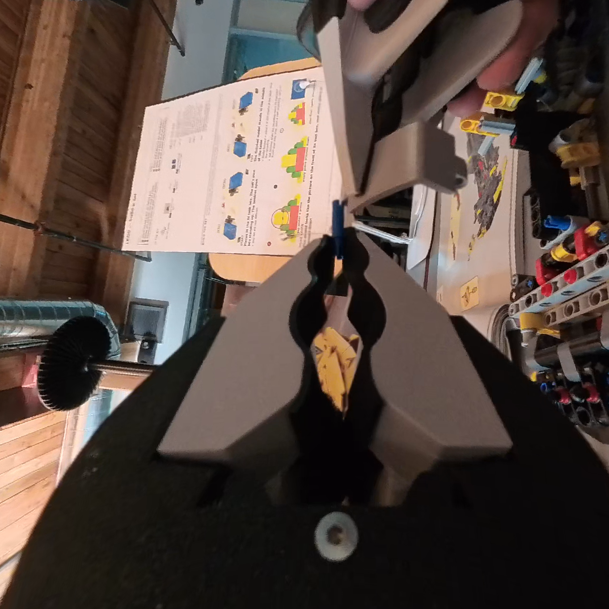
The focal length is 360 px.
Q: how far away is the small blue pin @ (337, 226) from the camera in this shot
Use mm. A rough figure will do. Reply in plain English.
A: The range from the camera to the small blue pin @ (337, 226) is 136 mm.
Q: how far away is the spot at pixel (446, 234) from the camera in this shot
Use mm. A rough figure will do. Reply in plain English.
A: The range from the camera to the spot at pixel (446, 234) is 397 mm.
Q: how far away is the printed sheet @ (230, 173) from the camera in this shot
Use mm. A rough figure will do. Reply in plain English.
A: The range from the camera to the printed sheet @ (230, 173) is 582 mm.
